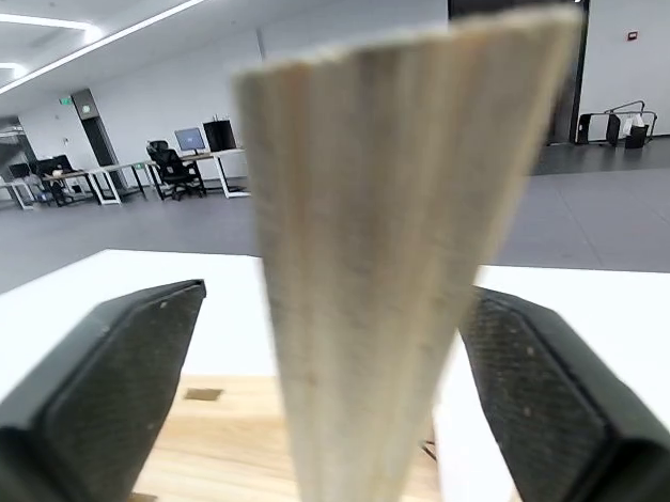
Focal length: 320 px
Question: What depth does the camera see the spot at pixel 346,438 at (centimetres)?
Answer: ~7.7 cm

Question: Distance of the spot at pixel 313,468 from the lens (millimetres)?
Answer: ~88 mm

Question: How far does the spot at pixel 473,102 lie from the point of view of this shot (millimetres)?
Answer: ~47 mm

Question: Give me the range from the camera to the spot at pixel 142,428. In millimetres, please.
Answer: ~67 mm

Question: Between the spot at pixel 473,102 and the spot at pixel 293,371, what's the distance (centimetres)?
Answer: ~6.1 cm

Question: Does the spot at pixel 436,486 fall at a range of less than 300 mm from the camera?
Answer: yes

